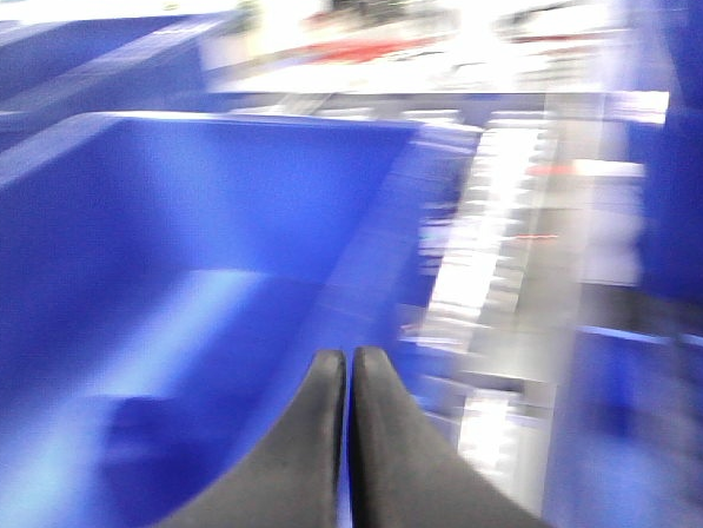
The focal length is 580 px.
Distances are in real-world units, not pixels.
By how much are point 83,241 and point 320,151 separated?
0.808 ft

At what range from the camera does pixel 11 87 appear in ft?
3.23

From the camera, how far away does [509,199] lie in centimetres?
71.6

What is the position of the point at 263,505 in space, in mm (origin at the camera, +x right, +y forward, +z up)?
(-10, 69, -28)

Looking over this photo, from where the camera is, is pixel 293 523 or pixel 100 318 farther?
pixel 100 318

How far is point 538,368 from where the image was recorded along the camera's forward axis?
17.37 inches

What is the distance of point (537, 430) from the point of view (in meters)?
0.39

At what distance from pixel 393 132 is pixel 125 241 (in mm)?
306

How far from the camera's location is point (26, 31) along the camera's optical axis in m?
1.03

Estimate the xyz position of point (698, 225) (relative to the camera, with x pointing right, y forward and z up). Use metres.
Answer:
(0.271, 0.460, 0.030)

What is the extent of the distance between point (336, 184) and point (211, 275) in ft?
0.60

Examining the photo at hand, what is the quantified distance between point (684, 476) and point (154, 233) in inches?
19.33

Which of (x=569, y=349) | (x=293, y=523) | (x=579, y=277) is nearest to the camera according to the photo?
(x=293, y=523)

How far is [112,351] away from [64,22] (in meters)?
0.86

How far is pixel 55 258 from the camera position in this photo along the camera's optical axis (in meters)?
0.53

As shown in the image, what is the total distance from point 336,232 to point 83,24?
862 millimetres

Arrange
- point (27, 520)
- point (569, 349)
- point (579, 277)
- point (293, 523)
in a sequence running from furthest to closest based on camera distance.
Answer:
point (579, 277) > point (569, 349) > point (27, 520) > point (293, 523)

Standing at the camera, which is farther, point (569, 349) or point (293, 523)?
point (569, 349)

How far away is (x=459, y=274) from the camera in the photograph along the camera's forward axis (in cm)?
58.7

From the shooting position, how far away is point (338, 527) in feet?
0.21

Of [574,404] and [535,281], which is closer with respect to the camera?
[574,404]

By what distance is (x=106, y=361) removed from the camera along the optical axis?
0.51 meters

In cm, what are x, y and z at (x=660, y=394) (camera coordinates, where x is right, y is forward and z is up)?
(22.3, 43.0, -9.4)
